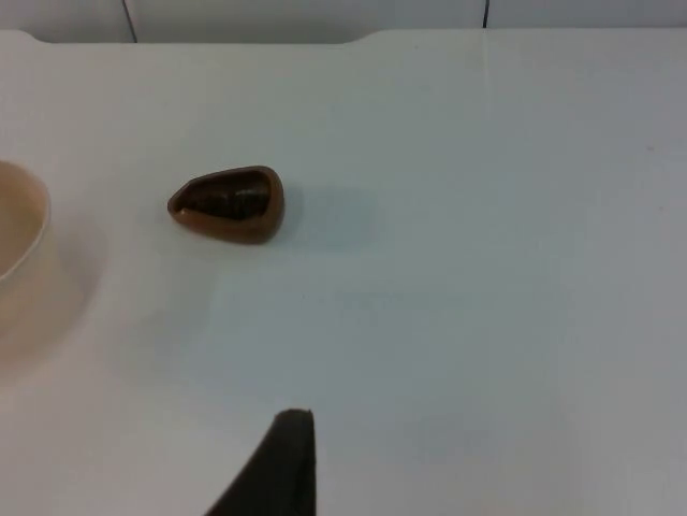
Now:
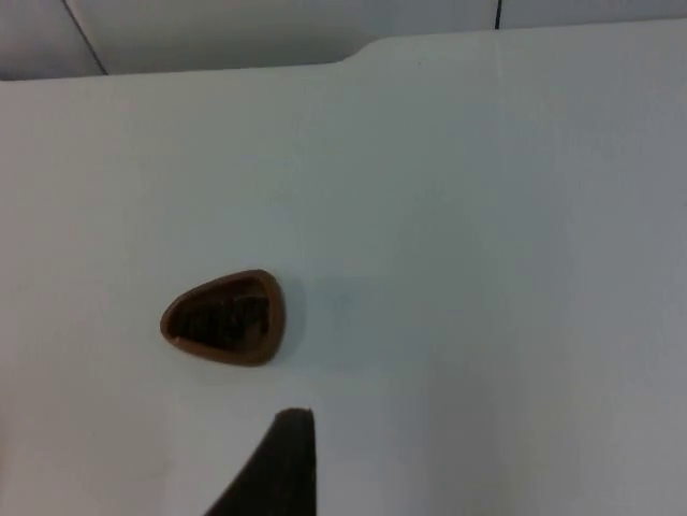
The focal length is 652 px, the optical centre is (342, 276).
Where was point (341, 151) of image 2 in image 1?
[345, 100]
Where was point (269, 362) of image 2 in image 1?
[266, 243]
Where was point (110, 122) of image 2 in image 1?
[139, 74]
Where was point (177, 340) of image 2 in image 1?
[182, 212]
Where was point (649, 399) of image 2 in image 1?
[622, 277]
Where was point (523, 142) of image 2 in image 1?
[506, 99]
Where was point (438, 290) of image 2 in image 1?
[427, 196]
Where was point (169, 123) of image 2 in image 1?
[192, 77]
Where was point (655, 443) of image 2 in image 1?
[628, 310]
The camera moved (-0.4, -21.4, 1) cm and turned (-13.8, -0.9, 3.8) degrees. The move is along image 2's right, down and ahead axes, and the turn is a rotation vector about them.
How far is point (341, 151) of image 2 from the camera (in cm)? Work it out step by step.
Same point in image 1: (345, 100)
Lens distortion: small
Without the rotation = (345, 100) rotated by (13.8, 0.9, -3.8) degrees = (338, -84)
Parallax in y = -84 − 151 = -235 px
Pixels from centre = -84 − 276 = -360 px
Depth = (focal length × move down − pixels from centre × move ahead) ÷ parallax = (652 × (-21.4) − (-360) × 1) ÷ (-235) = (-13952.8 − (-360)) ÷ (-235) = -13592.8 ÷ (-235) = 57.8 cm
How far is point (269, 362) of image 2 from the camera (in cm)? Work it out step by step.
Same point in image 1: (266, 243)
Lens distortion: small
Without the rotation = (266, 243) rotated by (13.8, 0.9, -3.8) degrees = (266, 86)
Parallax in y = 86 − 362 = -276 px
Pixels from centre = 86 − 276 = -190 px
Depth = (focal length × move down − pixels from centre × move ahead) ÷ parallax = (652 × (-21.4) − (-190) × 1) ÷ (-276) = (-13952.8 − (-190)) ÷ (-276) = -13762.8 ÷ (-276) = 49.9 cm
